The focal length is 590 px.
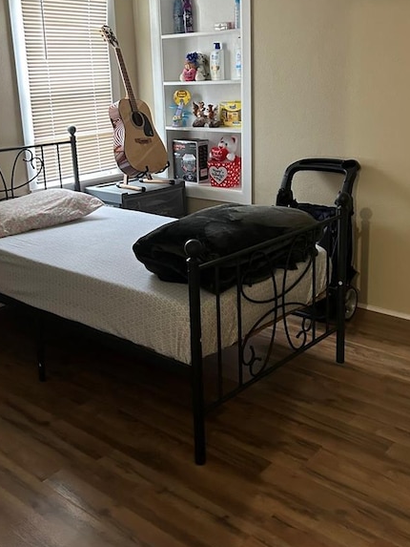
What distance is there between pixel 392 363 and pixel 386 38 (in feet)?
5.83

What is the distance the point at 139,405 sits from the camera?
2.83 m

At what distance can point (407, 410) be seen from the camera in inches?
107

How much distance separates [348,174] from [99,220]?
150 cm

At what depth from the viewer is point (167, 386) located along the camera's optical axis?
299cm

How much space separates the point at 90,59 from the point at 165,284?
8.06 ft

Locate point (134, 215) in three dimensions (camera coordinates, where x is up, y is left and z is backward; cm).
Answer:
(36, 43, -363)

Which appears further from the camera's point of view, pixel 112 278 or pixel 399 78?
pixel 399 78

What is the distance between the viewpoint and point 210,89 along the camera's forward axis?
4.39m

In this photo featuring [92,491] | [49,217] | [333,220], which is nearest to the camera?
[92,491]

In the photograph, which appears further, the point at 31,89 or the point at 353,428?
the point at 31,89

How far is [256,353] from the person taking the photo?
10.8 feet

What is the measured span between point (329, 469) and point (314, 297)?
0.84 meters

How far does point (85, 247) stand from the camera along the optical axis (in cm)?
301

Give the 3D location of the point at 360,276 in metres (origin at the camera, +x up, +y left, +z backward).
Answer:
(-0.01, -0.98, -3.74)

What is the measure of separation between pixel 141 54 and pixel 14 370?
8.56ft

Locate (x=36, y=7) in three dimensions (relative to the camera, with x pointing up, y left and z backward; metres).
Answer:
(1.76, 1.11, -3.78)

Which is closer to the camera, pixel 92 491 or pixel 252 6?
pixel 92 491

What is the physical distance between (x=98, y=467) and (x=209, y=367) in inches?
33.9

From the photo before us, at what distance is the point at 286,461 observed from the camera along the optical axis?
2.41 m

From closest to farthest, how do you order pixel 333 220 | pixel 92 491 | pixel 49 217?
pixel 92 491 < pixel 333 220 < pixel 49 217

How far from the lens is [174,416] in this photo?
273 centimetres

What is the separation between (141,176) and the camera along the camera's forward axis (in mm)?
4199
